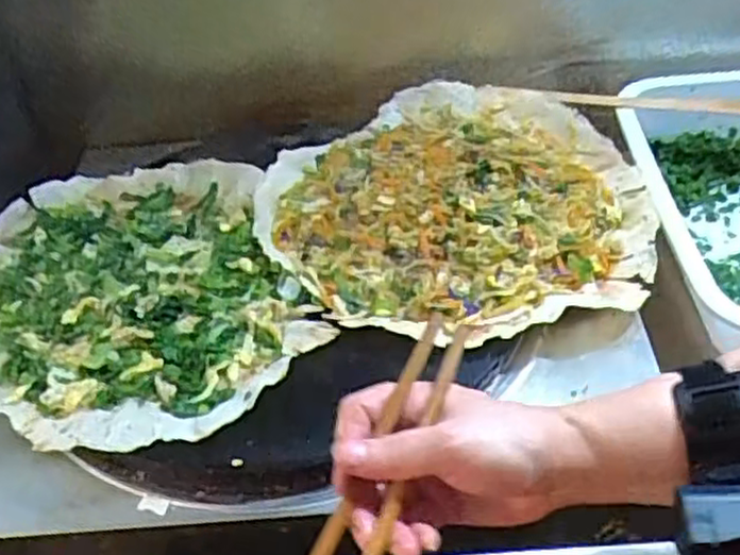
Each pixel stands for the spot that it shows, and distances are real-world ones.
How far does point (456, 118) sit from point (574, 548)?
0.400m

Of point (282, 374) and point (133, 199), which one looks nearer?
point (282, 374)

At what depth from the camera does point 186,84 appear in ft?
2.606

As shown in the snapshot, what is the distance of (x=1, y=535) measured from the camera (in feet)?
1.617

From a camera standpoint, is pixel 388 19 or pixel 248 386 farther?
pixel 388 19

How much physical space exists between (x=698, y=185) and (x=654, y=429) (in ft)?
1.398

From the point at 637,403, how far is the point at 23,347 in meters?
0.416

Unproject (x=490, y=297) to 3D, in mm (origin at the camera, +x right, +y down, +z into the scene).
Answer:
(86, 14, 555)

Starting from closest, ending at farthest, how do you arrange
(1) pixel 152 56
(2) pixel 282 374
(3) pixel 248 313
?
1. (2) pixel 282 374
2. (3) pixel 248 313
3. (1) pixel 152 56

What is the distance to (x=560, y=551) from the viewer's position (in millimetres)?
455

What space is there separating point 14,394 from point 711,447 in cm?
42.6

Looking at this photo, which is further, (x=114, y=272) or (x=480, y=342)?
(x=114, y=272)

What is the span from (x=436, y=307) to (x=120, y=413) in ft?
0.733

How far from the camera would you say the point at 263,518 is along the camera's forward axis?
48.6cm

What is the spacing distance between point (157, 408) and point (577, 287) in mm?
305

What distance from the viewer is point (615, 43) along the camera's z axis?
746 mm

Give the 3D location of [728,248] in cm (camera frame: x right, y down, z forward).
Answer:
(31.1, -2.5, 67.6)

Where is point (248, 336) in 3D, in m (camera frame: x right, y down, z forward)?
(-0.085, 0.041, 0.550)

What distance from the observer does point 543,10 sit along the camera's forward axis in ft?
2.345

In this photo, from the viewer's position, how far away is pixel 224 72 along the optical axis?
777 mm

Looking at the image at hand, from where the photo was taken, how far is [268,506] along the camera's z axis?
48.8cm

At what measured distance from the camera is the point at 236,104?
0.805 metres

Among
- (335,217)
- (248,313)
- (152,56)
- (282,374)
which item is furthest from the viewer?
(152,56)
